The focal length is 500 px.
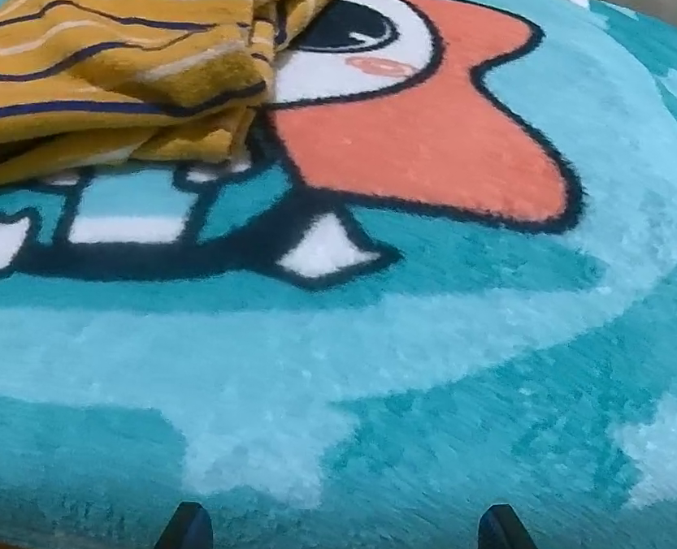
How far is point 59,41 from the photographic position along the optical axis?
0.648ft

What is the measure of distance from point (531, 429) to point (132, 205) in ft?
0.60

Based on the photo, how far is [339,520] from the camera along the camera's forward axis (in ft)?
0.48

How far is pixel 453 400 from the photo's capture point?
164 millimetres

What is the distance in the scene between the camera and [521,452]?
0.16 metres

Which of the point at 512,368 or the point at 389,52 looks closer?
the point at 512,368

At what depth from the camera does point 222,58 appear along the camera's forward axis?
7.12 inches

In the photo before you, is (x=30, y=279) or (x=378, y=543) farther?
(x=30, y=279)

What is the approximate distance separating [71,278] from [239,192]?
0.08 m

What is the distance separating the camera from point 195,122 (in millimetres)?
205

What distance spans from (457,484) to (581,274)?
4.33 inches

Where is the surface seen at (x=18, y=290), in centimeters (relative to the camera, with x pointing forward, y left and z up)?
(17.7, 13.2, 0.0)

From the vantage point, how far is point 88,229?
19.6 cm

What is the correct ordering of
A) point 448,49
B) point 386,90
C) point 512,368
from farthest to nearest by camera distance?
point 448,49
point 386,90
point 512,368

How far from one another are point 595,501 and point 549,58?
0.29 metres

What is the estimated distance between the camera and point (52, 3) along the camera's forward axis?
20.5 centimetres

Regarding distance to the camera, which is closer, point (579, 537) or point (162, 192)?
point (579, 537)

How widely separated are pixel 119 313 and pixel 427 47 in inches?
9.67

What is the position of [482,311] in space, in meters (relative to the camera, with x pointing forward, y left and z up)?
(0.186, -0.055, -0.013)

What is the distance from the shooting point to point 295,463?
5.89 inches

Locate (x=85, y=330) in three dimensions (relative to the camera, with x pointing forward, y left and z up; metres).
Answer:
(0.169, 0.094, -0.017)

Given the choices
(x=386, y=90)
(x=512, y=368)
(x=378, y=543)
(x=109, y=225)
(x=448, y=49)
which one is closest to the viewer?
(x=378, y=543)

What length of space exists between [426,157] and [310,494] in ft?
0.53
